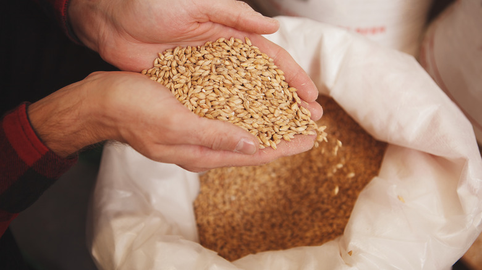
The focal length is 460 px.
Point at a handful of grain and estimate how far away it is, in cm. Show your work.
Location: (235, 89)
Edge pixels: (159, 53), (325, 134)
Size in the image = sqrt((325 - 159)^2 + (134 - 53)^2) = 185 px
Physical size: about 14.5 cm
Distance from the camera = focal length * physical size / size in the image = 460 * 14.5 / 185 = 36.1 cm
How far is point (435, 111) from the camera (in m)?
0.376
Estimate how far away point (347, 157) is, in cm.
44.7
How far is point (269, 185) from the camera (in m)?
0.455
